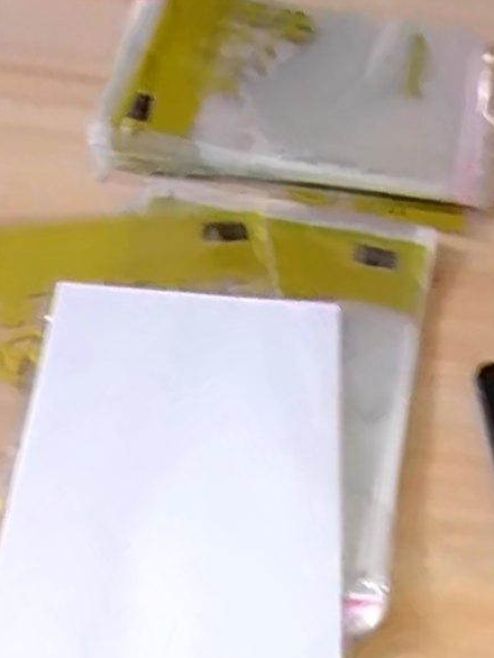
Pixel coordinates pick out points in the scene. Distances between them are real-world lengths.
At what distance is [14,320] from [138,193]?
0.526 feet

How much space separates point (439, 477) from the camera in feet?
1.843

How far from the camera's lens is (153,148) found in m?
0.731

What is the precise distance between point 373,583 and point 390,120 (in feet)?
1.403

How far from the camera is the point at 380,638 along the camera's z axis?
48.4 cm

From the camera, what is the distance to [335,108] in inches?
29.95

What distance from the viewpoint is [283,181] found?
0.722 m

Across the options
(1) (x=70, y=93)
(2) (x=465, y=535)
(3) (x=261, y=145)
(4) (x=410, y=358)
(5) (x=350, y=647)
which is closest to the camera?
(5) (x=350, y=647)

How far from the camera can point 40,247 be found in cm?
65.2

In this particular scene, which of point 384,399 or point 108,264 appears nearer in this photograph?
point 384,399

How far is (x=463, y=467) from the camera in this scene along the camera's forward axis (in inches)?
22.38

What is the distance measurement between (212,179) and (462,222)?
206mm

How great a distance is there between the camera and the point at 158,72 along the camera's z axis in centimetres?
78.8

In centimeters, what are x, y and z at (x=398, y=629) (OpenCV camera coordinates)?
(9.0, 17.8, 48.9)

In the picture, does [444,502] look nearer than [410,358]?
Yes

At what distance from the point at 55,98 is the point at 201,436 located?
0.411 meters

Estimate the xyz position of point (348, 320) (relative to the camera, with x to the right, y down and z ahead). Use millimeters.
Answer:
(74, -5, 622)

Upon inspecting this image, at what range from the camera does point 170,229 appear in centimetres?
66.9

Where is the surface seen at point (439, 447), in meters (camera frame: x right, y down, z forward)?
(0.132, 0.081, 0.576)

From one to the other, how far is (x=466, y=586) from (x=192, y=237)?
0.330 metres

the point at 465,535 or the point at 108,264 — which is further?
the point at 108,264

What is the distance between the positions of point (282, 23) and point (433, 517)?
1.645ft

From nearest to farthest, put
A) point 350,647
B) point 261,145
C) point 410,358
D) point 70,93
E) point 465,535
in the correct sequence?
point 350,647
point 465,535
point 410,358
point 261,145
point 70,93
